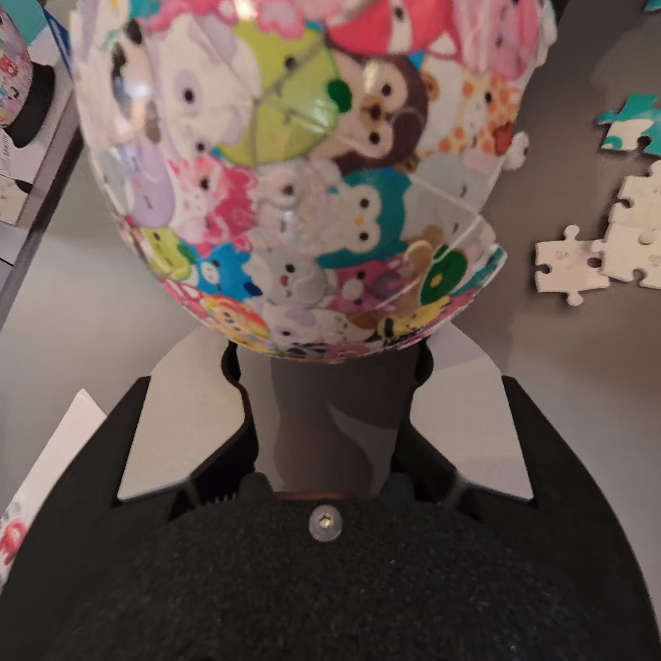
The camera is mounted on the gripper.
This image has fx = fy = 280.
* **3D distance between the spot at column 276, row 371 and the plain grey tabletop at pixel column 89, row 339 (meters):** 0.167
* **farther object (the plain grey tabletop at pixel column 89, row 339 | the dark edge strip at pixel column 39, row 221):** dark edge strip
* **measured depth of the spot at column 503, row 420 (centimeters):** 7.2
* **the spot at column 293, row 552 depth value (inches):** 1.8
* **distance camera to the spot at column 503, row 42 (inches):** 1.7
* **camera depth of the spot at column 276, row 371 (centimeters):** 16.9
